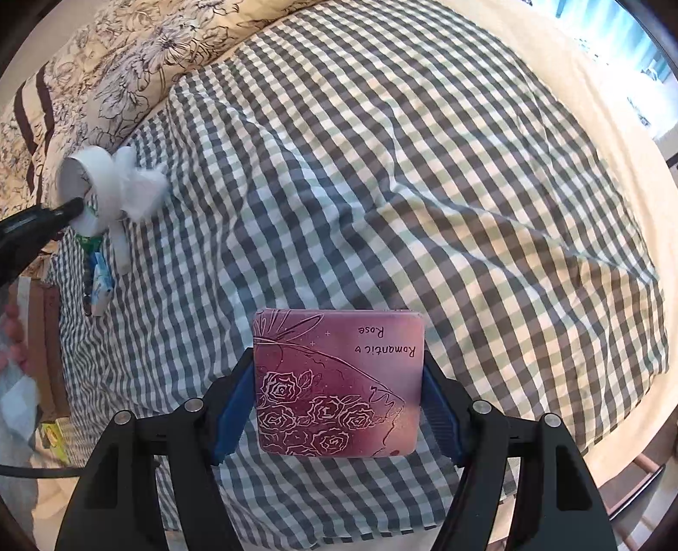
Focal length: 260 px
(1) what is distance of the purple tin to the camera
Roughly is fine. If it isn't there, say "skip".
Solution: 97 mm.
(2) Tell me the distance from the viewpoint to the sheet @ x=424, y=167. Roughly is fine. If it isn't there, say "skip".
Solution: 164 mm.
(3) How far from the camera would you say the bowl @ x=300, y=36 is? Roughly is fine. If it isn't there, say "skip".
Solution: skip
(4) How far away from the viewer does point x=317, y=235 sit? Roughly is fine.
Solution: 170 mm.
